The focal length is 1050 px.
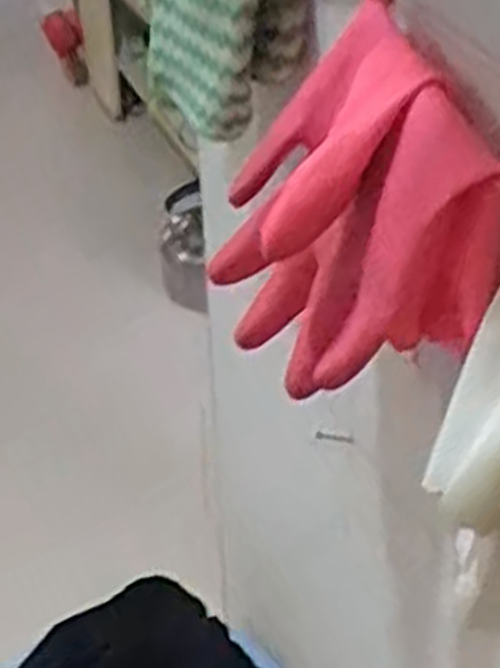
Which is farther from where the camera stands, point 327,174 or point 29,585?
point 29,585

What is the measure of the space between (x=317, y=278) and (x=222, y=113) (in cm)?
16.8

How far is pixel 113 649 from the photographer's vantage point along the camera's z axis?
1038 millimetres

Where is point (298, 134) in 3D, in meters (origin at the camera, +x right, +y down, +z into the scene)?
(0.025, -0.102, 0.545)

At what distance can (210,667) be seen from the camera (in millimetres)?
1026

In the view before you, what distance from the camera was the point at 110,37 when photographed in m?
2.281

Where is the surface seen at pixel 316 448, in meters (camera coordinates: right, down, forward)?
(0.066, 0.115, 1.045)

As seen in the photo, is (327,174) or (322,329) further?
(322,329)

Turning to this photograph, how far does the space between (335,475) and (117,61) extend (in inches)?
59.33

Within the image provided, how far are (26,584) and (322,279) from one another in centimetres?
141.6

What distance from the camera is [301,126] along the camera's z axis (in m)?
0.542

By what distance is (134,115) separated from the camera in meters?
2.518

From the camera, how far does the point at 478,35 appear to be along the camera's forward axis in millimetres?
488

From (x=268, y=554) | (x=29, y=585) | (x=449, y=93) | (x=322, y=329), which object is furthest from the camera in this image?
(x=29, y=585)

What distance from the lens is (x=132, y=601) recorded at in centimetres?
108.5

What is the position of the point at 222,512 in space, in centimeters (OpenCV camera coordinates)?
(-3.1, 19.6, 115.0)

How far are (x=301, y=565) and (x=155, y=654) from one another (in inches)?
7.07

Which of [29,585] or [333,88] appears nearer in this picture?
[333,88]

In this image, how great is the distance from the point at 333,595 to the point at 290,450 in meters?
0.158

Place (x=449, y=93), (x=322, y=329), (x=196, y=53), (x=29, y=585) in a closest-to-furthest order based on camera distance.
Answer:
(x=449, y=93), (x=322, y=329), (x=196, y=53), (x=29, y=585)

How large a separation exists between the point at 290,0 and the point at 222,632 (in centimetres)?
67.5

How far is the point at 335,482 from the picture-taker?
104.7 cm

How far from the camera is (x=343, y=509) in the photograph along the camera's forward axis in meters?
1.052
